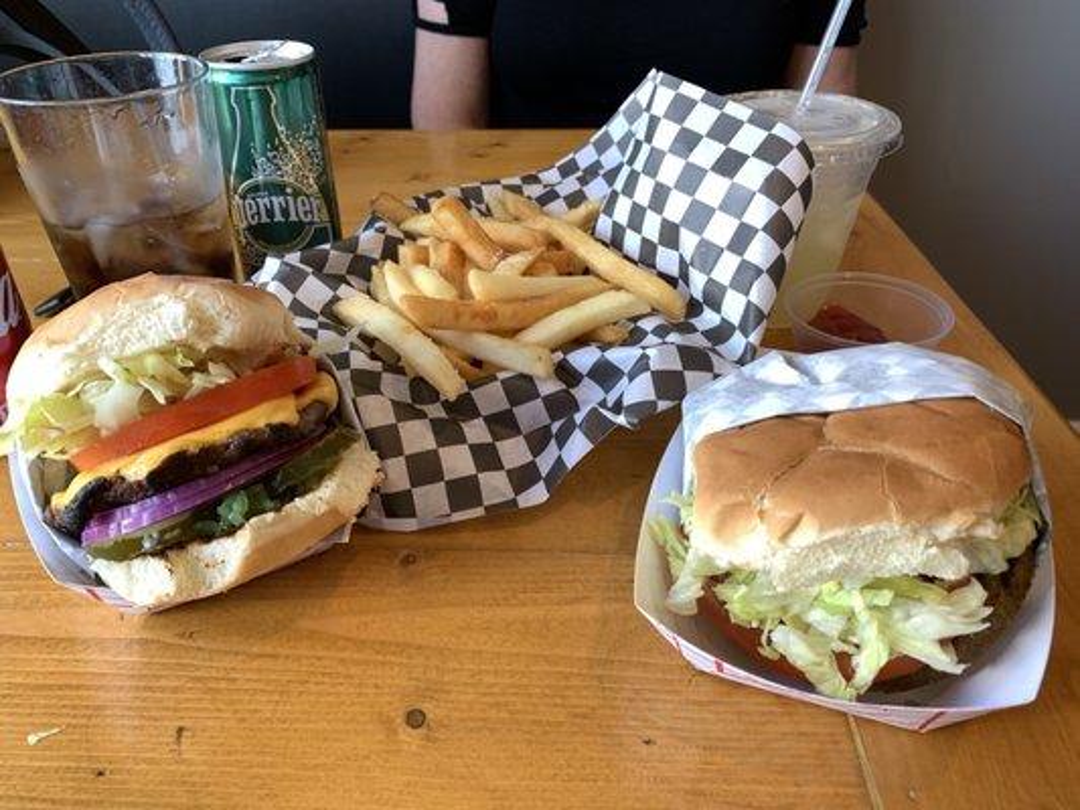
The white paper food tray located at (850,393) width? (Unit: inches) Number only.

5.4

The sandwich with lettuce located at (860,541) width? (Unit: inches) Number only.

4.5

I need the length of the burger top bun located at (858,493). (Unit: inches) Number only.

4.0

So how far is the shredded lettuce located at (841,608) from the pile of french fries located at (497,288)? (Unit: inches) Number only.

8.0

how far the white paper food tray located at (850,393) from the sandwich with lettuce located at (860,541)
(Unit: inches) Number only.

2.3

